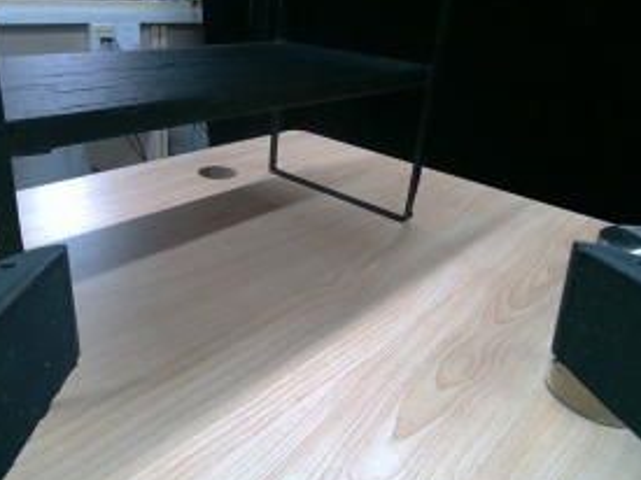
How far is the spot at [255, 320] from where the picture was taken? about 404 mm
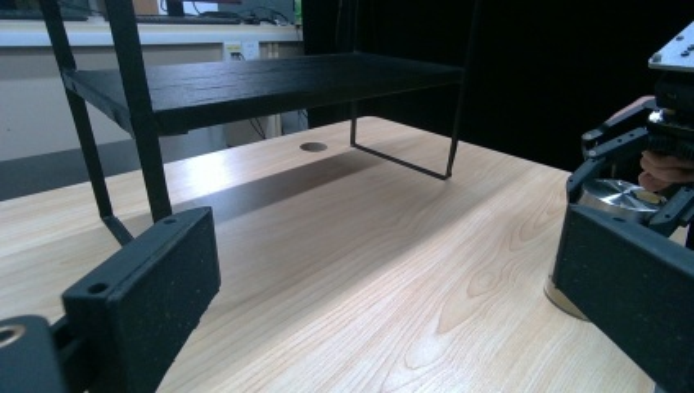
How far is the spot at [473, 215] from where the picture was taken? about 493 mm
